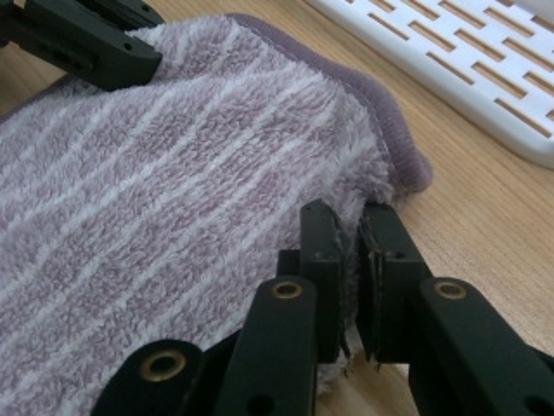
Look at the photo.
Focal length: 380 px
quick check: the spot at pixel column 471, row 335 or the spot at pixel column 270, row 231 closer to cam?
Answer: spot at pixel column 471, row 335
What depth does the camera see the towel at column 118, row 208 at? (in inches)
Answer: 3.9
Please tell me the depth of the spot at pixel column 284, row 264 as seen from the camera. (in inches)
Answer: 3.3
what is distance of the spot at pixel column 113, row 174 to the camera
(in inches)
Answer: 4.1
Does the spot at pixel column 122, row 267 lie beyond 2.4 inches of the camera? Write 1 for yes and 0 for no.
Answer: 1
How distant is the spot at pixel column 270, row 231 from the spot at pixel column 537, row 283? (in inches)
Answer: 3.1
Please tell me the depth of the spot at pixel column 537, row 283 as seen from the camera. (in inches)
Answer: 4.0
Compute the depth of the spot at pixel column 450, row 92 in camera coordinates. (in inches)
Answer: 5.1
